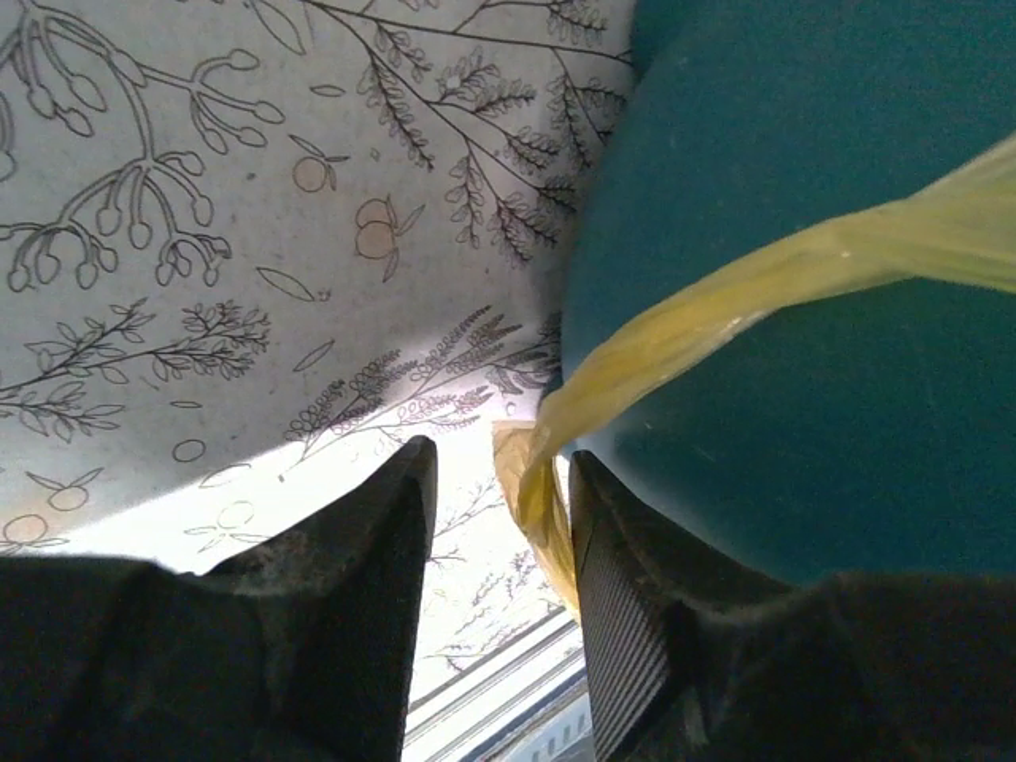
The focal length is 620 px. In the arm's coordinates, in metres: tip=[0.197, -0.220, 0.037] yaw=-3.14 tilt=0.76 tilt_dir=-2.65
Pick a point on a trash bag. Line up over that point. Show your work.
Trash bag: pixel (950, 234)
Where the gripper would land: (500, 455)
Error right in the picture ≈ 0.018 m
Error up in the picture ≈ 0.070 m
Picture right, in the arm's axes = (cos(yaw), sin(yaw)) = (cos(-3.14), sin(-3.14)) = (-1.000, -0.002)
Picture up, in the arm's axes = (-sin(yaw), cos(yaw)) = (0.002, -1.000)
Move = error right · picture right + error up · picture up = 0.018 · (-1.000, -0.002) + 0.070 · (0.002, -1.000) = (-0.018, -0.070) m
Target = tip + move = (0.197, -0.220) + (-0.018, -0.070) = (0.179, -0.290) m
Length of the move = √((-0.018)² + (-0.070)²) = 0.072 m
Lined up before the move (within 0.02 m)? 0.072 ≥ 0.02, so no
